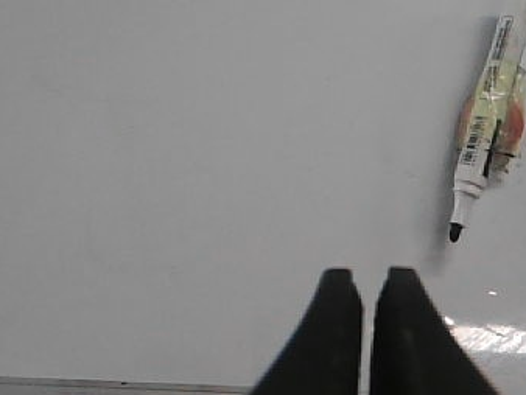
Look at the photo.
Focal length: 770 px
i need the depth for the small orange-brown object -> 0.351 metres or so.
